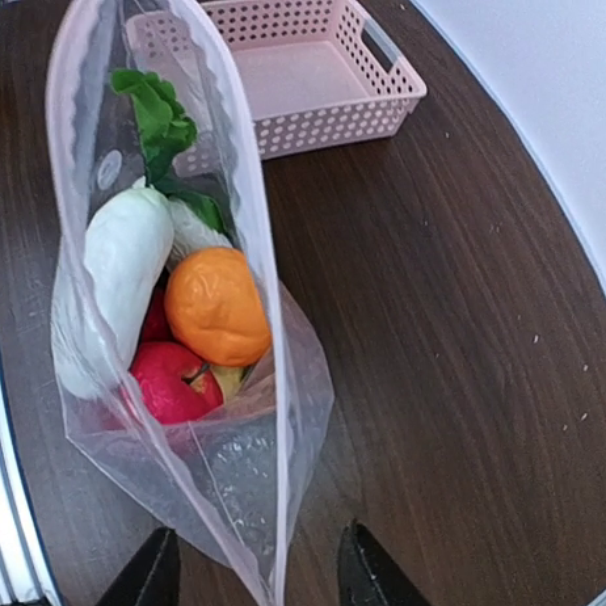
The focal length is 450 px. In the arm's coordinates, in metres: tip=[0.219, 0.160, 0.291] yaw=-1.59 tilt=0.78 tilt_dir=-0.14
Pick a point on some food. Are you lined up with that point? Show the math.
Food: at (181, 391)
Where the gripper would land if lowered straight down: (219, 492)
Error right in the image: about -0.025 m
Error up in the image: about 0.067 m
Image right, in the arm's axes = (cos(yaw), sin(yaw)) = (cos(-1.59), sin(-1.59)) = (-0.019, -1.000)
Image up, in the arm's axes = (-sin(yaw), cos(yaw)) = (1.000, -0.019)
Move = error right * image right + error up * image up = -0.025 * (-0.019, -1.000) + 0.067 * (1.000, -0.019) = (0.067, 0.024) m
New position = tip + move = (0.219, 0.160) + (0.067, 0.024) = (0.286, 0.184) m
Length of the move = sqrt(0.067^2 + 0.024^2) = 0.071 m
Lined up (within 0.02 m)? 0.071 >= 0.02, so no
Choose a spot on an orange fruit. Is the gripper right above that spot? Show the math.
Orange fruit: at (213, 303)
Where the gripper would land if lowered straight down: (219, 492)
Error right in the image: about -0.007 m
Error up in the image: about 0.118 m
Image right, in the arm's axes = (cos(yaw), sin(yaw)) = (cos(-1.59), sin(-1.59)) = (-0.019, -1.000)
Image up, in the arm's axes = (-sin(yaw), cos(yaw)) = (1.000, -0.019)
Move = error right * image right + error up * image up = -0.007 * (-0.019, -1.000) + 0.118 * (1.000, -0.019) = (0.118, 0.005) m
New position = tip + move = (0.219, 0.160) + (0.118, 0.005) = (0.337, 0.165) m
Length of the move = sqrt(0.118^2 + 0.005^2) = 0.118 m
Lined up (within 0.02 m)? 0.118 >= 0.02, so no
